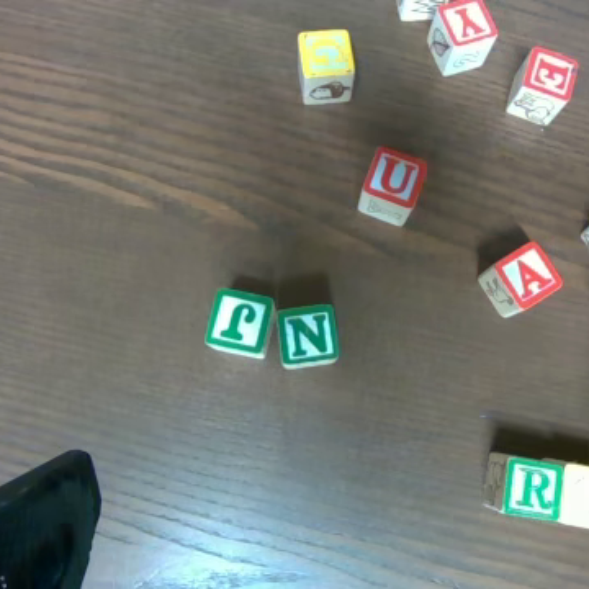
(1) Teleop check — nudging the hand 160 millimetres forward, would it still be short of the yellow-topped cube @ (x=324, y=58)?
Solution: Yes
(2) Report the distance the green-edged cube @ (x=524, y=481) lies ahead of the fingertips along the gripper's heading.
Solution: ~12.9 centimetres
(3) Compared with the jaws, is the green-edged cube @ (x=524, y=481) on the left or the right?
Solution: Right
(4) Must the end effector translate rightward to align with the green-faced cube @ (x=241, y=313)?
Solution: No
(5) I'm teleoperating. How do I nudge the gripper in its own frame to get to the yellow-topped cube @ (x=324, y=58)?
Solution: 1.5 centimetres to the left; 6.0 centimetres up; 26.4 centimetres forward
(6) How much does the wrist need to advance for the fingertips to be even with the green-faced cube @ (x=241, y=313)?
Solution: ~17.0 centimetres
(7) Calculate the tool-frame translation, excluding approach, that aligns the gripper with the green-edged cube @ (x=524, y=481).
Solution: 8.8 centimetres to the right; 13.1 centimetres down
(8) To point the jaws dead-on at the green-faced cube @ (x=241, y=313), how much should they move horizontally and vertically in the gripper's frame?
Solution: 5.6 centimetres to the left; 5.6 centimetres down
